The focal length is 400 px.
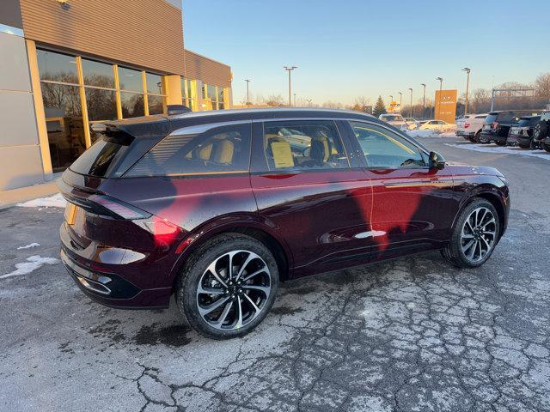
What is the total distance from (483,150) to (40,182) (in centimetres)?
1798

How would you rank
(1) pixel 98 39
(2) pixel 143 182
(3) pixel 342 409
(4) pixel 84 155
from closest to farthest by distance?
(3) pixel 342 409
(2) pixel 143 182
(4) pixel 84 155
(1) pixel 98 39

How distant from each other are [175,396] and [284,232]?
1410 mm

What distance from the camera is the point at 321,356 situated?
2852mm

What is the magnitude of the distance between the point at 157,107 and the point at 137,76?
1901 millimetres

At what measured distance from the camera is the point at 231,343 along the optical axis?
3076 mm

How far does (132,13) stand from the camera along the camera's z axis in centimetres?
1420

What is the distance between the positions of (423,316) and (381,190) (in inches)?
45.4

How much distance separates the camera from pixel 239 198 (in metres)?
3.02

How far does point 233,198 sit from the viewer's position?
2.99 m

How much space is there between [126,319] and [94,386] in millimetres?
913

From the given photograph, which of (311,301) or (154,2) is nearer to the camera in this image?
(311,301)

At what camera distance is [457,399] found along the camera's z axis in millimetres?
2406

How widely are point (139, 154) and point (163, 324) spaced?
1.45m

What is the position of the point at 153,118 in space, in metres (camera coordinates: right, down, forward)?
(-0.98, -0.71, 3.24)

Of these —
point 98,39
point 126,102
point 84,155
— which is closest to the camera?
point 84,155

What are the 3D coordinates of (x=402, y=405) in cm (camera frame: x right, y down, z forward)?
(75, 118, 237)

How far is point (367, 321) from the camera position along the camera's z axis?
3.33m

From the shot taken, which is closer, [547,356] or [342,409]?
[342,409]

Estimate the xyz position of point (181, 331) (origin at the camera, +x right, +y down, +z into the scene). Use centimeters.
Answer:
(-75, 102, 325)

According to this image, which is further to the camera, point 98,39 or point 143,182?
point 98,39

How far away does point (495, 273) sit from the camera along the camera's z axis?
4.33 metres

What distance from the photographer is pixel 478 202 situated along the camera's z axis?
4348 mm
